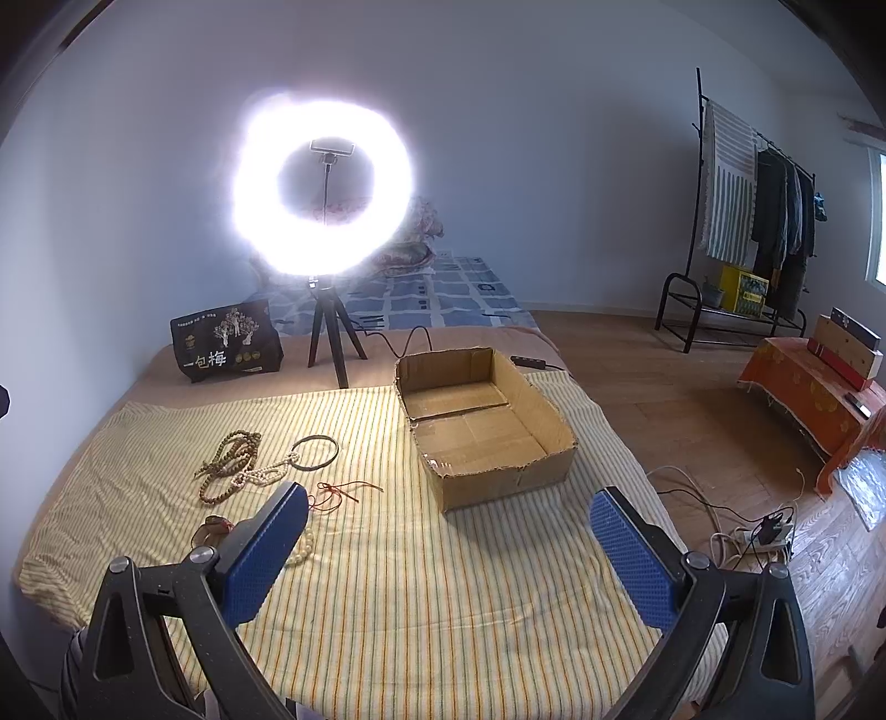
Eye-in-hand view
In a horizontally flipped print of this photo, which half, right or left, should you tell a friend to check for the part of the clothes rack at (684, 298)? -> left
Which vertical line of a 3x3 composition grid lies closer to the black printed bag at (235, 338): right or left? -> left
